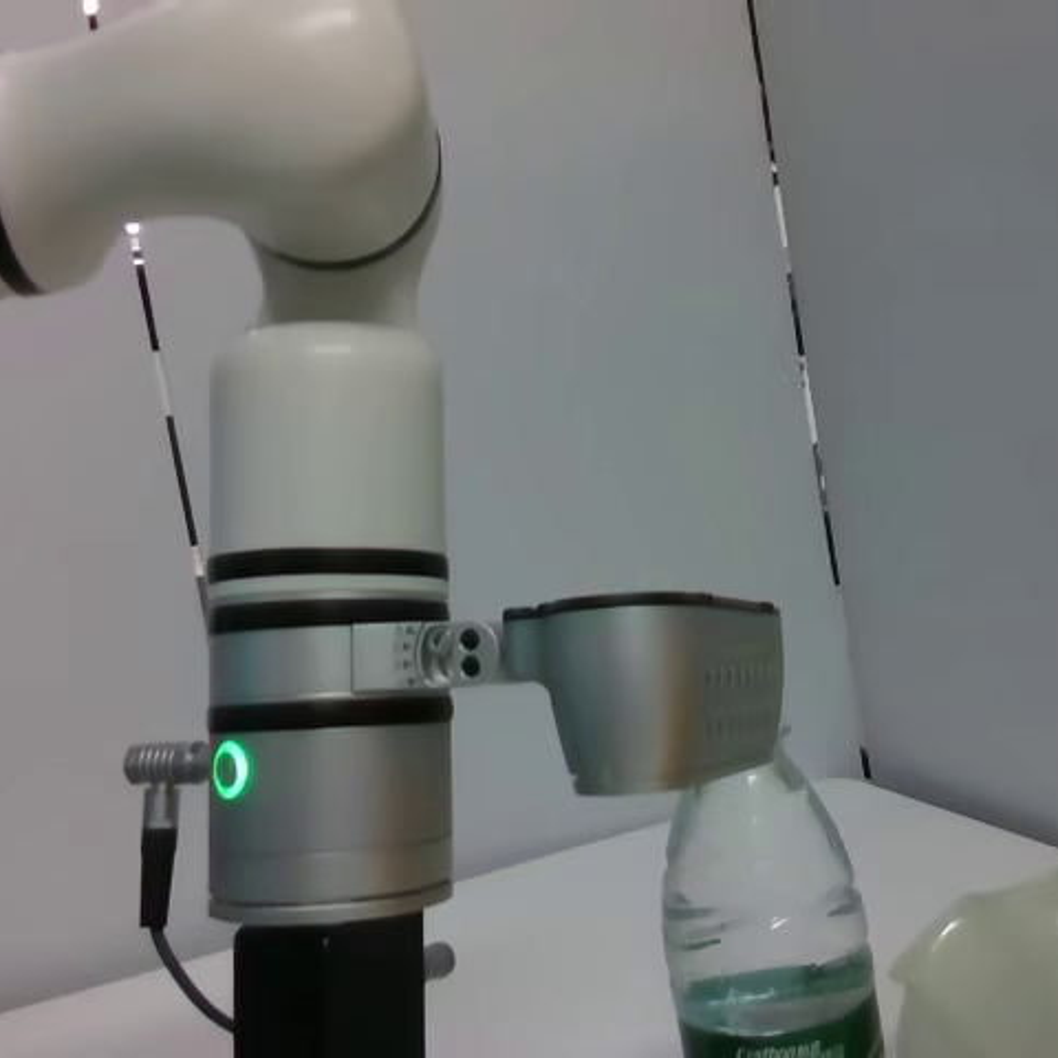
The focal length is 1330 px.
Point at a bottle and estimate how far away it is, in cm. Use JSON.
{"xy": [761, 904], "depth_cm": 37.1}
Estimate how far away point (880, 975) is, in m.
0.596
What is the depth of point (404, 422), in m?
0.346
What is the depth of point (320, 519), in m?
0.331
